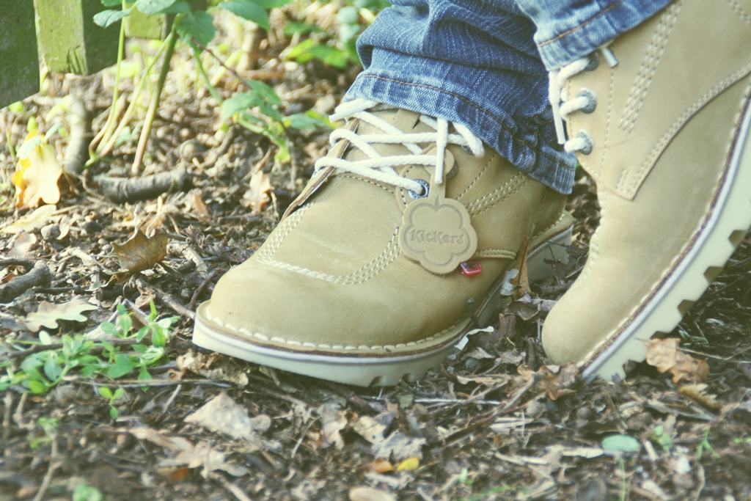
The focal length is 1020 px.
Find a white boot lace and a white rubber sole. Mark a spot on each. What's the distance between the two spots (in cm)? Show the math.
White boot lace: at (395, 136), depth: about 63.6 cm
White rubber sole: at (358, 363), depth: about 58.7 cm
Difference in the image plane: about 13.8 cm
Depth difference = 63.6 - 58.7 = 4.9 cm
Straight-line distance = sqrt(difference in the image plane^2 + depth difference^2) = sqrt(13.8^2 + 4.9^2) = 14.6 cm
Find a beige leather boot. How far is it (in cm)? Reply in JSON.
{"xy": [385, 254], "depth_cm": 61.7}
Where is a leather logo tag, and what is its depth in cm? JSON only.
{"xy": [437, 233], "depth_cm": 62.3}
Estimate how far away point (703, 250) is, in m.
0.566
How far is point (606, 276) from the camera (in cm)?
58.3
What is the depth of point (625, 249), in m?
0.578
